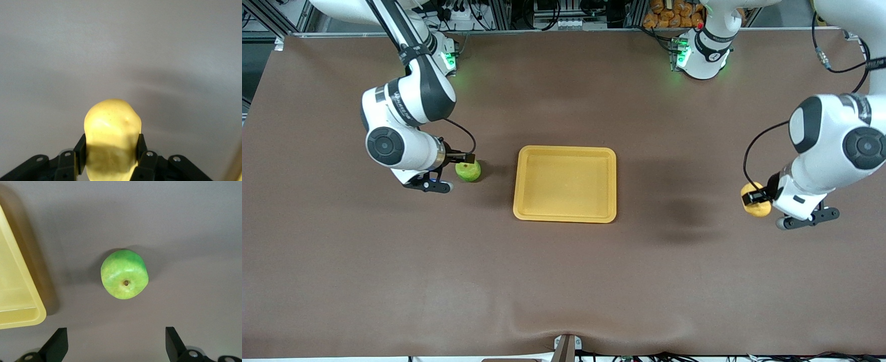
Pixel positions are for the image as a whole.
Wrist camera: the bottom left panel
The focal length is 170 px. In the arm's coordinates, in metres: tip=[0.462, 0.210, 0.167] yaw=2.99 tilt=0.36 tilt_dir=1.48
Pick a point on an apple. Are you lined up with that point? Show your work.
Apple: at (124, 274)
Spot straight below the gripper: (118, 278)
Gap right in the image ≈ 0.010 m
Gap up in the image ≈ 0.006 m
Image right, in the arm's axes = (cos(yaw), sin(yaw)) = (cos(2.99), sin(2.99)) = (-0.989, 0.151)
Image up, in the arm's axes = (-sin(yaw), cos(yaw)) = (-0.151, -0.989)
Move = gap right × image right + gap up × image up = 0.010 × (-0.989, 0.151) + 0.006 × (-0.151, -0.989) = (-0.011, -0.004) m
Target = tip + move = (0.462, 0.210) + (-0.011, -0.004) = (0.451, 0.206) m
Distance to move = √((-0.011)² + (-0.004)²) = 0.012 m
Lined up (within 0.02 m)? 0.012 < 0.02, so yes
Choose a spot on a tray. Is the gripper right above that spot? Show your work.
Tray: at (14, 314)
Spot straight below the gripper: (118, 278)
Gap right in the image ≈ -0.223 m
Gap up in the image ≈ -0.113 m
Image right, in the arm's axes = (cos(yaw), sin(yaw)) = (cos(2.99), sin(2.99)) = (-0.989, 0.151)
Image up, in the arm's axes = (-sin(yaw), cos(yaw)) = (-0.151, -0.989)
Move = gap right × image right + gap up × image up = -0.223 × (-0.989, 0.151) + (-0.113) × (-0.151, -0.989) = (0.238, 0.078) m
Target = tip + move = (0.462, 0.210) + (0.238, 0.078) = (0.700, 0.288) m
Distance to move = √(0.238² + 0.078²) = 0.250 m
Lined up (within 0.02 m)? 0.250 ≥ 0.02, so no
